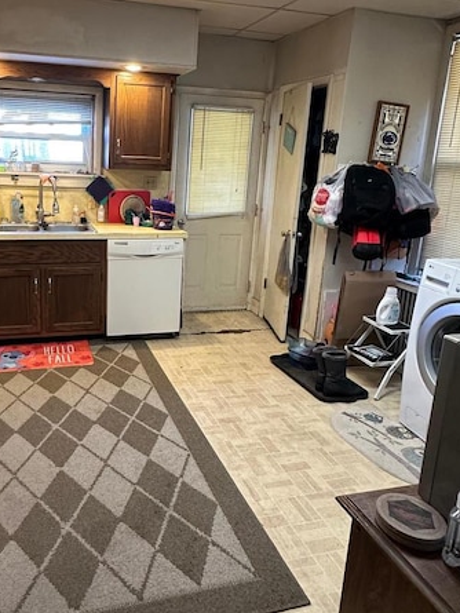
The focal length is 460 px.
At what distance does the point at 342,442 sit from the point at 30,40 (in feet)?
10.6

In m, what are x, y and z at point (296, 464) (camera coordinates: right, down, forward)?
(0.30, 0.78, 2.53)

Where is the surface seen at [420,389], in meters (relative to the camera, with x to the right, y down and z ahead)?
(1.03, 0.44, 2.91)

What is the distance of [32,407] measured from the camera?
2.67 meters

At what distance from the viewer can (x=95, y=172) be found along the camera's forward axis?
375cm

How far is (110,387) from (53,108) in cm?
235

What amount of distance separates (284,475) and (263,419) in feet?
1.66

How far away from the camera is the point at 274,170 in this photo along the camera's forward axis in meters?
4.20

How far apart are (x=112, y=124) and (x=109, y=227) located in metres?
0.83

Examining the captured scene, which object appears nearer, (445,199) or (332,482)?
(332,482)

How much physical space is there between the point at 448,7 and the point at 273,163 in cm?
165

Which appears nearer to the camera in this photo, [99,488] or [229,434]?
[99,488]

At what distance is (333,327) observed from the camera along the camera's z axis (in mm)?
3706

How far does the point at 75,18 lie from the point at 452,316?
3024 millimetres

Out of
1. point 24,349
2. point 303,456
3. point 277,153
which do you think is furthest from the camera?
point 277,153

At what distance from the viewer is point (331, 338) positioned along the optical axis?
376 cm

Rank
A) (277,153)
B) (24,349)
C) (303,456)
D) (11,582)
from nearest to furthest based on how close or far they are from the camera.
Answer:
(11,582) → (303,456) → (24,349) → (277,153)

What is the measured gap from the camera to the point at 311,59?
3.62 meters

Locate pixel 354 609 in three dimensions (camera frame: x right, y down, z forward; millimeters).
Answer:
(219, 568, 1007)

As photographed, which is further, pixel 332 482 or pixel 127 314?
pixel 127 314

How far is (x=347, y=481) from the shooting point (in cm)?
246

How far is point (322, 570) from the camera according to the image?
6.38ft

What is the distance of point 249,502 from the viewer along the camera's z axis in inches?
87.7
